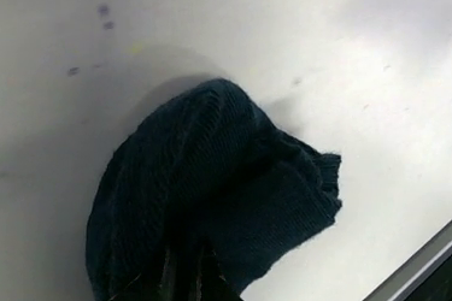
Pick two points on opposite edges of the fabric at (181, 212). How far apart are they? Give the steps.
Real size ≈ 7.6 cm
Opposite edges: (92, 279), (287, 134)
Size in the image = √((287 - 92)² + (279 - 134)²) = 243 px
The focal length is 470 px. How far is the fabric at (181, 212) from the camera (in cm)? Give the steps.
Depth = focal length × real size / size in the image = 470 × 7.6 / 243 = 14.7 cm
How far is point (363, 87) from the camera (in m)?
0.193
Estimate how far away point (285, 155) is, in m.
0.150
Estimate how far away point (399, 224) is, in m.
0.251
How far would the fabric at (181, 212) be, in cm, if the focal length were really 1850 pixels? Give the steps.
Depth = focal length × real size / size in the image = 1850 × 7.6 / 243 = 57.9 cm
